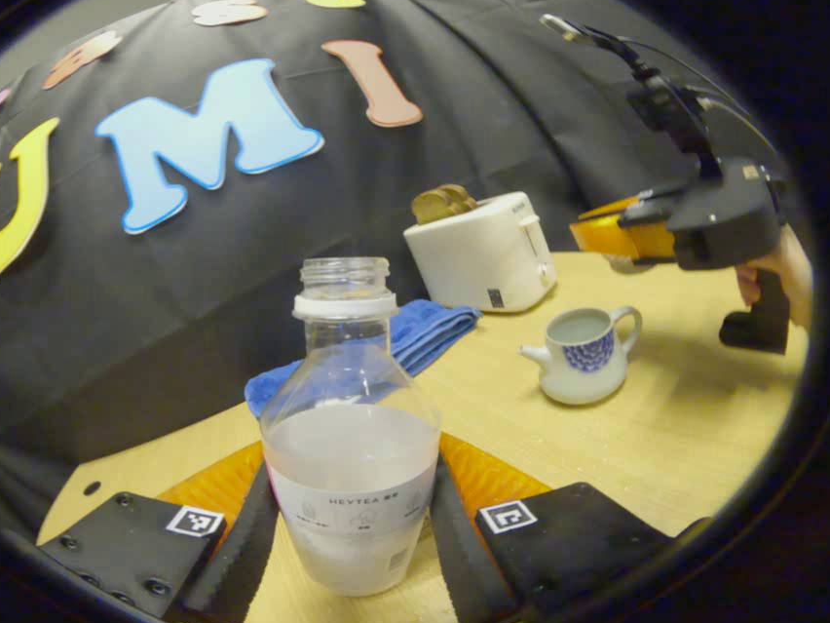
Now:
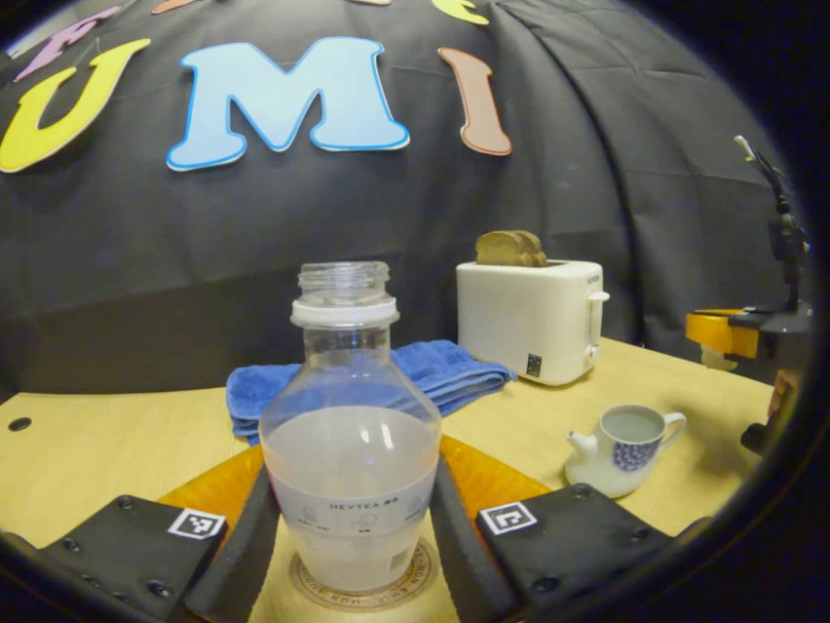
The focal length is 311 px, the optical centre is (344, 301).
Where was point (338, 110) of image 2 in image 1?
[252, 135]
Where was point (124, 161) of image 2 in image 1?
[87, 236]
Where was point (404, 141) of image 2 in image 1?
[320, 142]
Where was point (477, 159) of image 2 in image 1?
[392, 134]
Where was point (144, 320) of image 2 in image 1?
[162, 363]
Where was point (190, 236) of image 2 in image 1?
[171, 282]
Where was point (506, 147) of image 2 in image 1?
[415, 114]
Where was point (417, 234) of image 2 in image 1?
[358, 220]
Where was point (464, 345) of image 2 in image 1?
[434, 299]
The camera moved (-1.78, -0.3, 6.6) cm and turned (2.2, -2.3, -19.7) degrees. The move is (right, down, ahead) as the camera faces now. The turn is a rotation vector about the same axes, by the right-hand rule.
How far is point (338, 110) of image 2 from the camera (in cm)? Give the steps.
Match in image 1: (252, 135)
Lens distortion: too large to triangulate
Depth by eye ≈ 39.4 cm
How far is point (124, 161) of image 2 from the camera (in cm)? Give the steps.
Match in image 1: (87, 236)
Lens distortion: too large to triangulate
Depth by eye ≈ 35.0 cm
